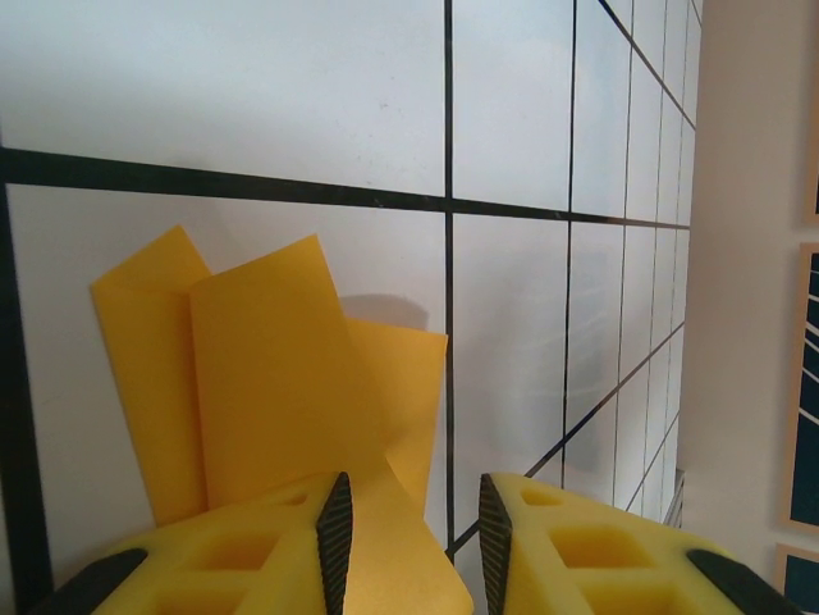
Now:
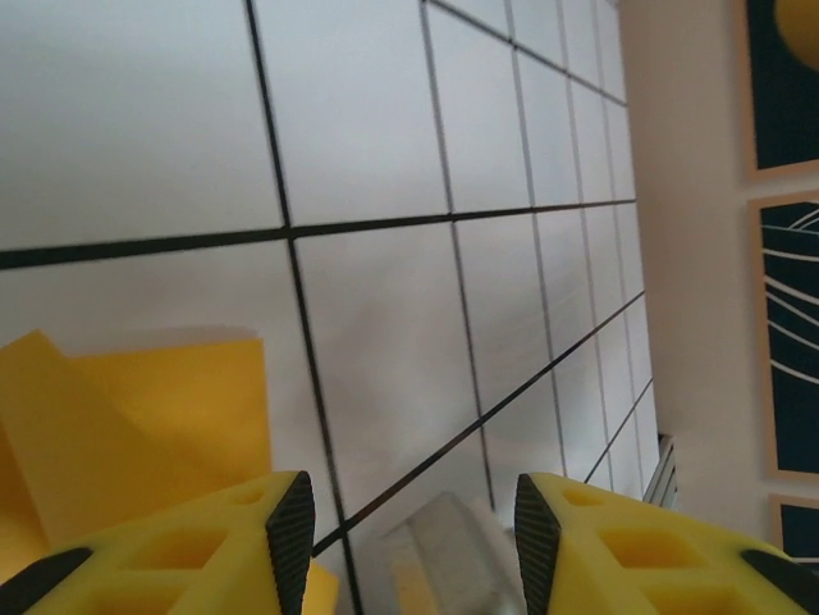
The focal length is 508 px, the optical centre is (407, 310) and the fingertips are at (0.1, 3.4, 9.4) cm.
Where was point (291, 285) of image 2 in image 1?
[444, 262]
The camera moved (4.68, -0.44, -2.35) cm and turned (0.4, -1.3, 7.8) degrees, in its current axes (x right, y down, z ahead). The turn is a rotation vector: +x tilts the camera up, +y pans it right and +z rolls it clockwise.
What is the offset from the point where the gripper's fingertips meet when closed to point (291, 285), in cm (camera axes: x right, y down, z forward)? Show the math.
Same point in image 1: (444, 262)
Lens distortion: small
Corrected for the turn = (444, 262) rotated by (-0.4, 1.3, -7.8) degrees = (449, 260)
Disparity in x = 449 - 291 = 158 px
Pixels from centre = 449 - 407 = 42 px
Depth = (focal length * move right - pixels from centre * move ahead) / disparity = (508 * 4.68 - 42 * (-2.35)) / 158 = (2377.44 - (-98.7)) / 158 = 2476.14 / 158 = 15.7 cm
Right of the camera = (x - centre x) * depth / focal length = (291 - 407) * 15.7 / 508 = -3.6 cm
Down from the camera = (y - centre y) * depth / focal length = (285 - 310) * 15.7 / 508 = -0.8 cm
From the fingertips = (right, down, depth) - fingertips = (-3.6, -0.8, 15.7) - (0.1, 3.4, 9.4) = (-3.7, -4.2, 6.3) cm
Between the fingers? no
